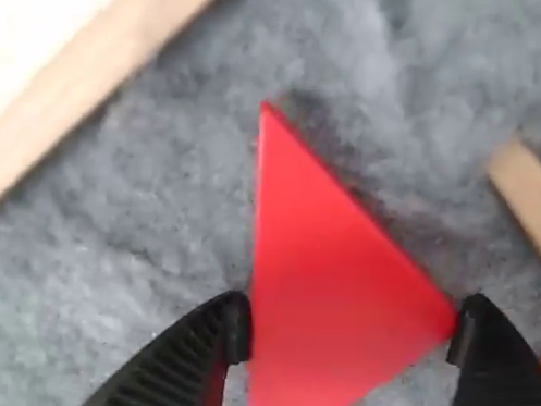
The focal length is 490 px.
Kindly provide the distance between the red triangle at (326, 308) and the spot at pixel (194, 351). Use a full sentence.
The distance from the red triangle at (326, 308) to the spot at pixel (194, 351) is 3 centimeters.

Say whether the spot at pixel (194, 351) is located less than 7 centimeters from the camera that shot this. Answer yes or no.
No

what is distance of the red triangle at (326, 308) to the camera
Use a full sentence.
The distance from the camera to the red triangle at (326, 308) is 11 centimeters.

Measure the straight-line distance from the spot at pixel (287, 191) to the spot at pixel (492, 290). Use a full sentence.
The spot at pixel (287, 191) and the spot at pixel (492, 290) sit about 5 centimeters from each other.

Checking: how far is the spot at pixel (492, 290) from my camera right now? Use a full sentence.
The distance between the camera and the spot at pixel (492, 290) comes out to 11 centimeters.

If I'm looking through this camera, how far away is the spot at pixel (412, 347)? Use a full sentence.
The camera sees the spot at pixel (412, 347) at a depth of 11 centimeters.

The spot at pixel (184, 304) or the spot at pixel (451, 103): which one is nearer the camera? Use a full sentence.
Between the spot at pixel (184, 304) and the spot at pixel (451, 103), the lens is nearest to the spot at pixel (451, 103).

